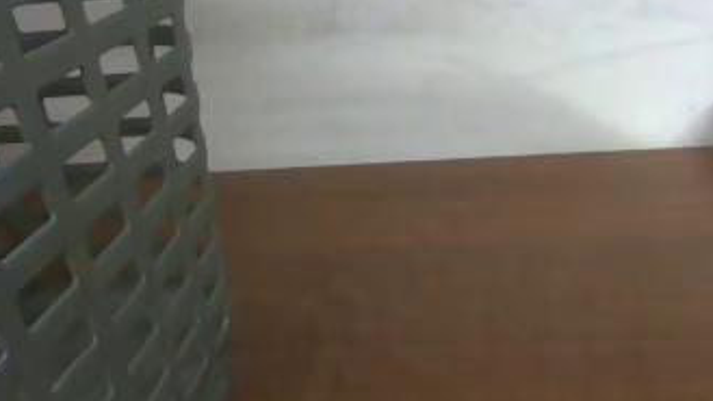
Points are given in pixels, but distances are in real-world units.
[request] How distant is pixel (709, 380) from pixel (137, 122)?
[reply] Somewhere around 29.2 centimetres.
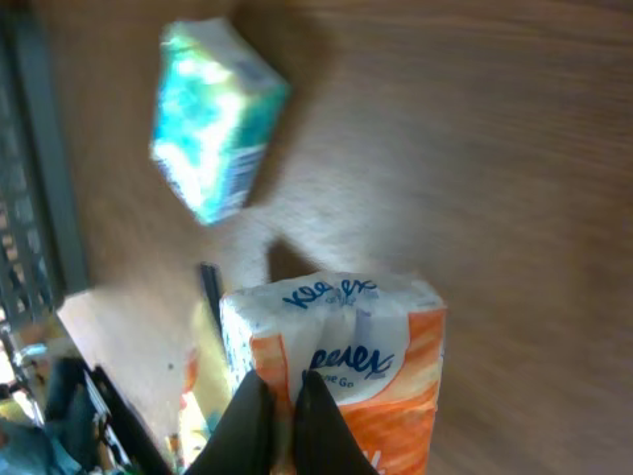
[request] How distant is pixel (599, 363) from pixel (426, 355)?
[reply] Somewhere around 5.2 centimetres.
